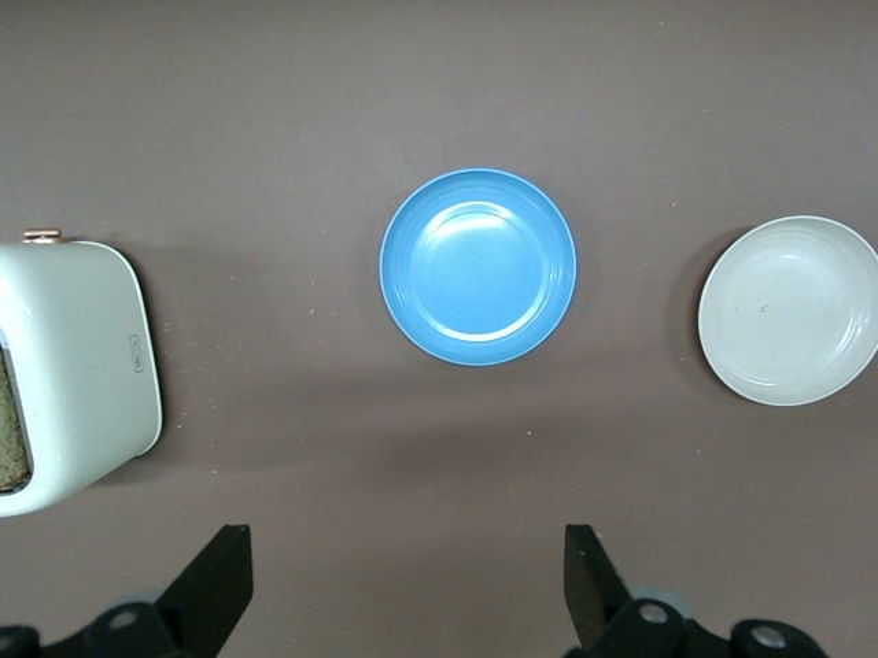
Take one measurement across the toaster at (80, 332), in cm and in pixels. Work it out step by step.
True span ~ 23.1 cm
Opposite edges: (80, 241), (80, 488)
Span in pixels = 488 - 241 = 247 px
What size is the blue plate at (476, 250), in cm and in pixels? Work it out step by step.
True span ~ 20.0 cm
Opposite edges: (478, 169), (478, 365)
Span in pixels = 365 - 169 = 196 px
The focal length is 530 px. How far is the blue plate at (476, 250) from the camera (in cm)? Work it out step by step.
Depth = focal length * true span / span in pixels = 530 * 20.0 / 196 = 54.1 cm
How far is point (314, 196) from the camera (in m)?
0.551
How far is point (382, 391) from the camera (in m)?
0.582
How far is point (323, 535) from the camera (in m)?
0.607
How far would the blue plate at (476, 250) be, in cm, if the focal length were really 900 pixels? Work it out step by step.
Depth = focal length * true span / span in pixels = 900 * 20.0 / 196 = 91.8 cm
